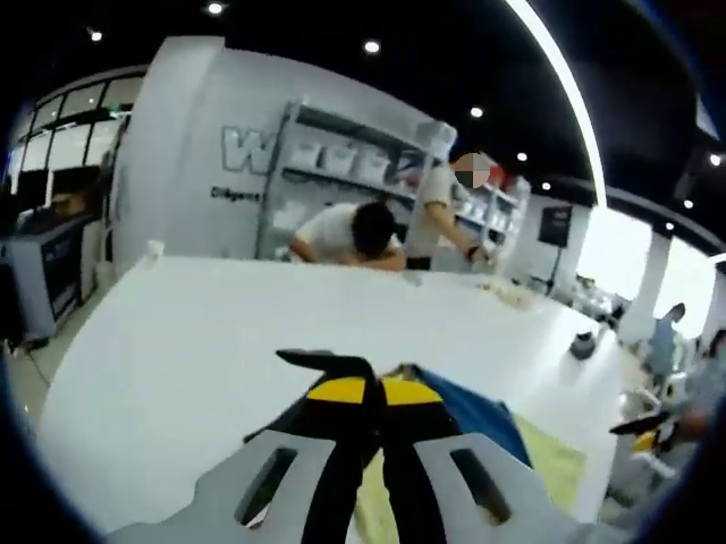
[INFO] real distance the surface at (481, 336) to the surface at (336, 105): 2763 millimeters
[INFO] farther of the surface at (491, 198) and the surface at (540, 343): the surface at (491, 198)
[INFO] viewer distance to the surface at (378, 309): 729 millimeters
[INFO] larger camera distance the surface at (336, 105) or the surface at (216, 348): the surface at (336, 105)
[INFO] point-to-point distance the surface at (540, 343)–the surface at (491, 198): 3244 millimeters
